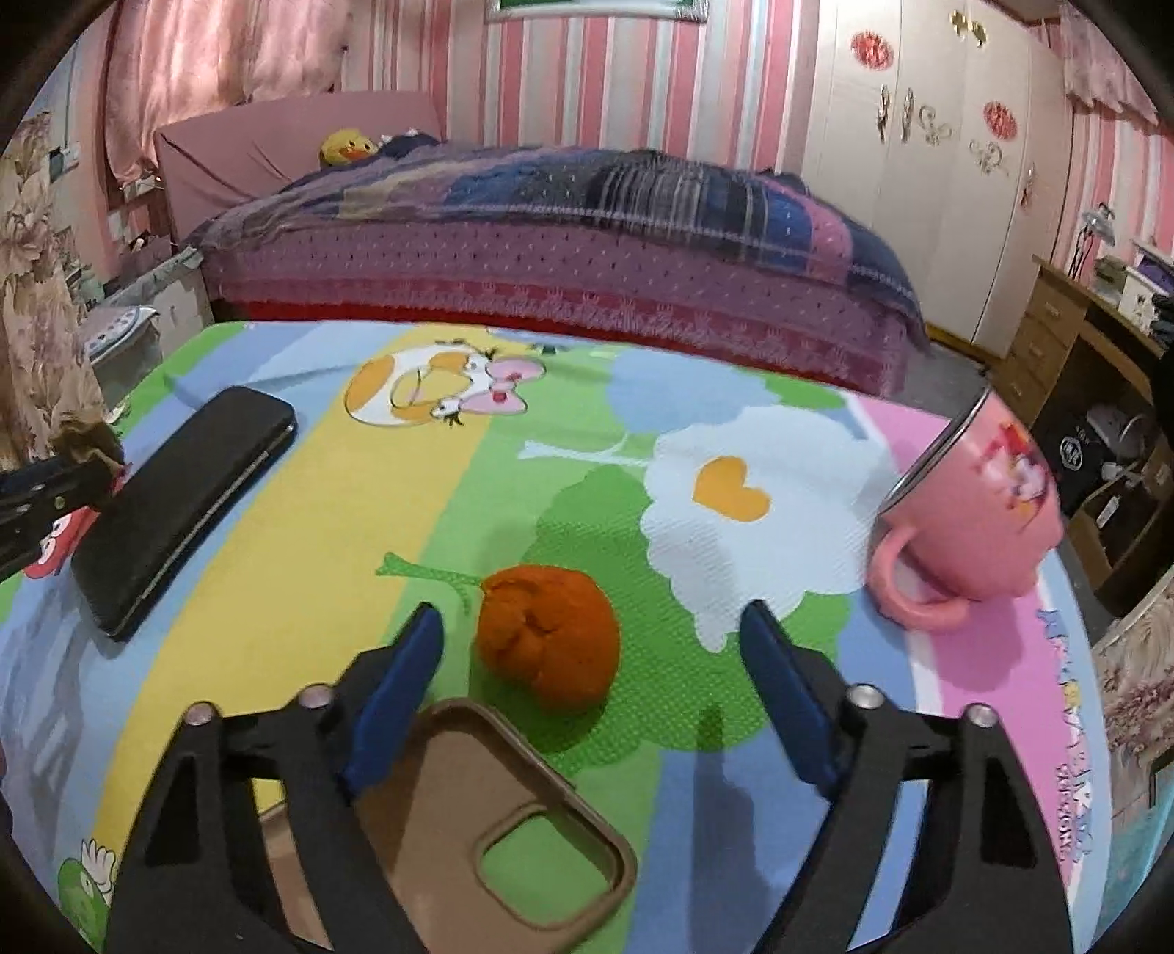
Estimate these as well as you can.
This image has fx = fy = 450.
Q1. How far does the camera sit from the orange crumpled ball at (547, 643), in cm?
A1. Its depth is about 11.4 cm.

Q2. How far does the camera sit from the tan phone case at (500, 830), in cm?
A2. Its depth is about 9.2 cm.

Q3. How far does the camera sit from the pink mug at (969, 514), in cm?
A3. Its depth is about 12.0 cm.

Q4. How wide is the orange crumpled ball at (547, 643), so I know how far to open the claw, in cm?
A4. Best guess: 4.0 cm.

